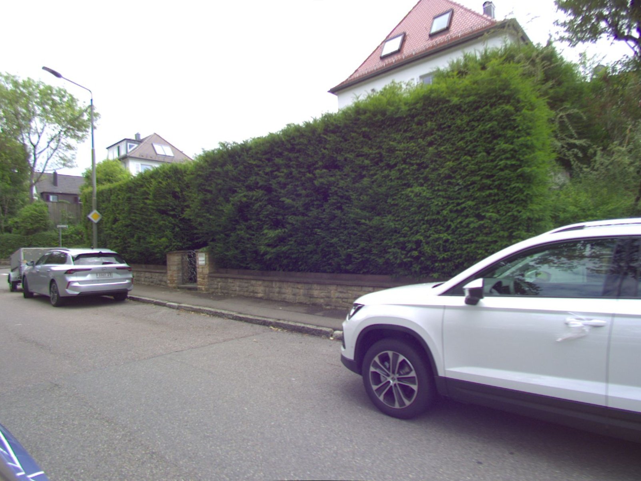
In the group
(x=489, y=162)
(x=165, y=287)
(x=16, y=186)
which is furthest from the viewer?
(x=16, y=186)

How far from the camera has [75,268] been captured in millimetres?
9917

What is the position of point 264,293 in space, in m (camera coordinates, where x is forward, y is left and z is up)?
(9.71, 1.35, -1.24)

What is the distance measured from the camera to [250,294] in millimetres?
10046

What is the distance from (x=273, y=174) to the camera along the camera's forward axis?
31.2ft

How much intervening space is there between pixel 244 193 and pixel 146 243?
5463 millimetres

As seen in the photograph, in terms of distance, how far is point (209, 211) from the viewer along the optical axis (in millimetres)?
11774

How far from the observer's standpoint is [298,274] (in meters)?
9.41

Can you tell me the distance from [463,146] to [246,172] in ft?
18.5

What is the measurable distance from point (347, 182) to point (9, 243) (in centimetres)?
3362

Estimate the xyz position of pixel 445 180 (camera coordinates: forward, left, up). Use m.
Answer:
(6.74, -2.12, 0.97)

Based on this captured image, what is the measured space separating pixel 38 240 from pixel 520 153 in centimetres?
3516

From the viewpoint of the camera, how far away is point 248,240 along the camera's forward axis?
10106mm

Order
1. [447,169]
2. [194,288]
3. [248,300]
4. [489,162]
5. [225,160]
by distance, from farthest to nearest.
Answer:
[194,288], [225,160], [248,300], [447,169], [489,162]

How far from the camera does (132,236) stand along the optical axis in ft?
47.6

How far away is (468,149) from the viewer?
647 centimetres

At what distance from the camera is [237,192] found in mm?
11315

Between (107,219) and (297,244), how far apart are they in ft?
34.7

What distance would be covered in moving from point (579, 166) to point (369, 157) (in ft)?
12.2

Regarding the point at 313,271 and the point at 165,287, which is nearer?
the point at 313,271

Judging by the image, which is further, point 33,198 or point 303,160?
point 33,198

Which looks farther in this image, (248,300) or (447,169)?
(248,300)

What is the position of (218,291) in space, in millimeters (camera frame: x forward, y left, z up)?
(11008, 2798, -1361)
